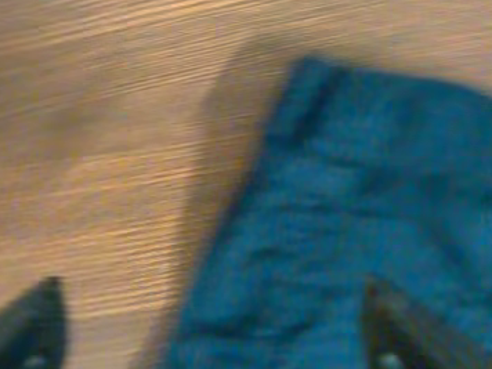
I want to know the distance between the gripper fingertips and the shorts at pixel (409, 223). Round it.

Approx. 0.12 m.

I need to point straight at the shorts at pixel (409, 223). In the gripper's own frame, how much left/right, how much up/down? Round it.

0.08 m right, then 0.04 m down.

